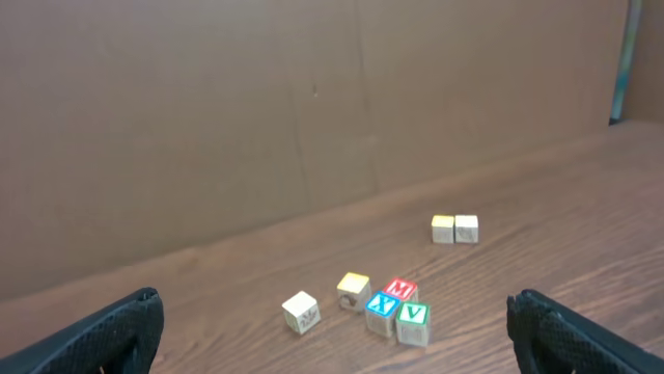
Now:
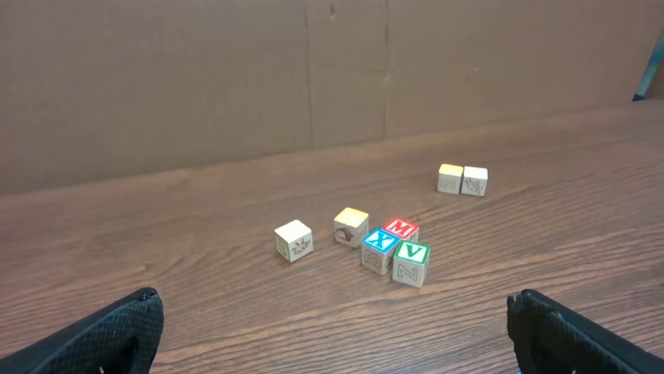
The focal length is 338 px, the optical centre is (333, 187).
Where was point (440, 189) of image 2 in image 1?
[435, 240]
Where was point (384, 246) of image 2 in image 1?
[386, 310]
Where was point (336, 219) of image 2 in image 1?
[339, 287]
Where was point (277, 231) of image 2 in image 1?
[284, 305]
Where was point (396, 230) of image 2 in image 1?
[396, 291]
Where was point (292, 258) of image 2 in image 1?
[301, 330]
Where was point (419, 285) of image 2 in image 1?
[424, 344]
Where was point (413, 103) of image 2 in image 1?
[400, 157]
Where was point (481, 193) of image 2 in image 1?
[475, 240]
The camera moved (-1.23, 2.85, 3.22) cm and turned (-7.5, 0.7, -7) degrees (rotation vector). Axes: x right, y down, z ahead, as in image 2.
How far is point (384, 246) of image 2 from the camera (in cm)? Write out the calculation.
In image 1: (386, 310)
Lens distortion: small
With the camera's turn undone = (386, 310) rotated by (7.5, -0.7, 7) degrees = (368, 267)
Parallax in y = 267 - 246 = 21 px
Pixels from centre = 267 - 187 = 80 px
Depth = (focal length * move down - pixels from centre * move ahead) / parallax = (338 * 2.85 - 80 * 3.22) / 21 = (963.3 - 257.6) / 21 = 705.7 / 21 = 33.6 cm
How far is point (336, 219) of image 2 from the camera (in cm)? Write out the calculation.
In image 1: (339, 287)
Lens distortion: small
With the camera's turn undone = (339, 287) rotated by (7.5, -0.7, 7) degrees = (326, 240)
Parallax in y = 240 - 219 = 21 px
Pixels from centre = 240 - 187 = 53 px
Depth = (focal length * move down - pixels from centre * move ahead) / parallax = (338 * 2.85 - 53 * 3.22) / 21 = (963.3 - 170.66) / 21 = 792.64 / 21 = 37.7 cm
